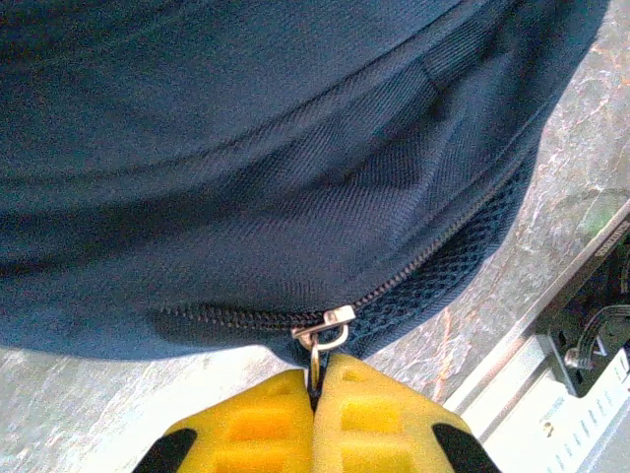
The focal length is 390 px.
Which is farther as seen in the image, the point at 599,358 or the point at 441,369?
the point at 599,358

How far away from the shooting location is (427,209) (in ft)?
0.40

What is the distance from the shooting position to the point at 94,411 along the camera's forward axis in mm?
146

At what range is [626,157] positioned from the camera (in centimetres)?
29.0

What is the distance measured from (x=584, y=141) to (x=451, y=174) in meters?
0.21

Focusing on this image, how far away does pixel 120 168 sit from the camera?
0.11 metres

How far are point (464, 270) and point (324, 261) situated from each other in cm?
5.2

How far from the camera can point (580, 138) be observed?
0.27 m

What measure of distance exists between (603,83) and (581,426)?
9.73 inches

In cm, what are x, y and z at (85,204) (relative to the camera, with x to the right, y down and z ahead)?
(-6.4, -0.9, 11.0)

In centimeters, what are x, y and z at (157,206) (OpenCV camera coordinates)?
(-4.3, -0.9, 11.0)

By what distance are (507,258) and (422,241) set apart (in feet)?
0.49

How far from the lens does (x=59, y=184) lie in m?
0.11

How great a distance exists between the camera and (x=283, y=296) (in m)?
0.10

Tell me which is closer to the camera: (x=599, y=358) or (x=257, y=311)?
(x=257, y=311)

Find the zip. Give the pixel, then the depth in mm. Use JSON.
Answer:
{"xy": [423, 258], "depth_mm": 120}

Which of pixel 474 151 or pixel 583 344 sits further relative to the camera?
pixel 583 344

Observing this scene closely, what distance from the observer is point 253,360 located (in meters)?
0.17
